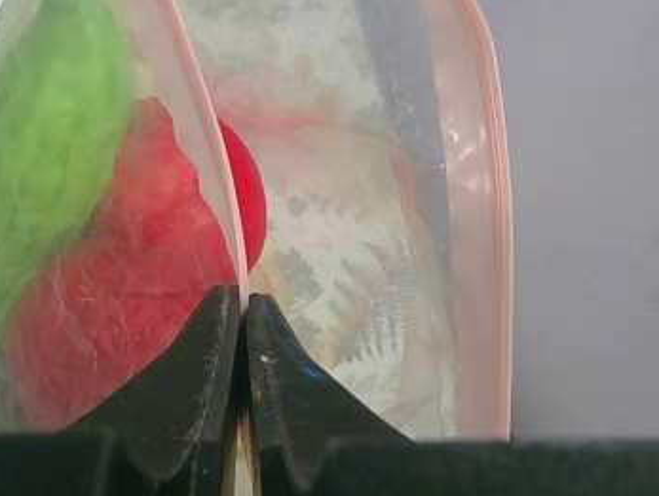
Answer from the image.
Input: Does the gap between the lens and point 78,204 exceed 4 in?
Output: yes
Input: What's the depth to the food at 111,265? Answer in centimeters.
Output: around 15.8 cm
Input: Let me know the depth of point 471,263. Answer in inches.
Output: around 7.4 in
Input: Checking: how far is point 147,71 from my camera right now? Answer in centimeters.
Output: around 14.0 cm
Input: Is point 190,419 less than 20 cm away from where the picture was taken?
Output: yes
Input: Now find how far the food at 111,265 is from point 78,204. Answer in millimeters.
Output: around 16 mm
